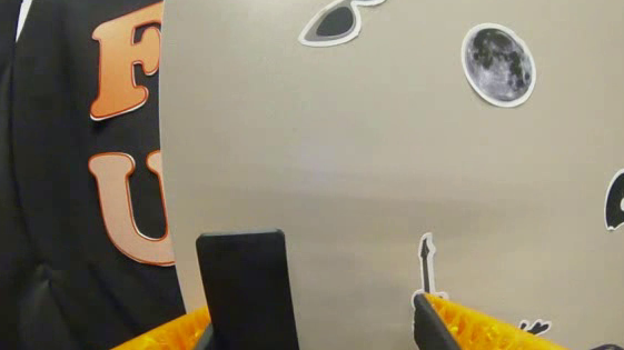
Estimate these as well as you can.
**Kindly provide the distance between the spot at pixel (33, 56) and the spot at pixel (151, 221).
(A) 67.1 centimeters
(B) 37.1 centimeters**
A

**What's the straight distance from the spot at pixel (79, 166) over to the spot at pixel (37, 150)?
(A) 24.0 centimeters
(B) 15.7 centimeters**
B

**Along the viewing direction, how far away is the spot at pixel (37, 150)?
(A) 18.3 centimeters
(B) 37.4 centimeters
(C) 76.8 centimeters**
C

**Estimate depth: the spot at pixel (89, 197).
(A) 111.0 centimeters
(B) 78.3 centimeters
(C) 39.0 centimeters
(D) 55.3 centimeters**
B

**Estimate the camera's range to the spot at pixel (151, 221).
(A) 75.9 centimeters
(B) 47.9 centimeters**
A

